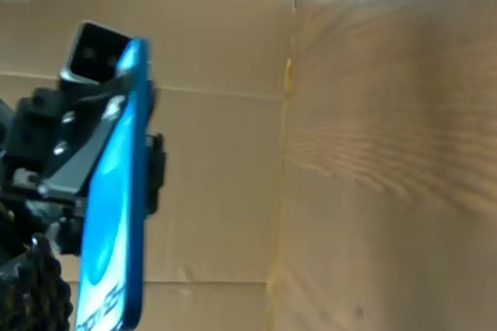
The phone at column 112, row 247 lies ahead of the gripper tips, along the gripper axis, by 7.8 centimeters.
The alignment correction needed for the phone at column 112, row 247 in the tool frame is 6.8 centimeters to the left and 6.5 centimeters down.
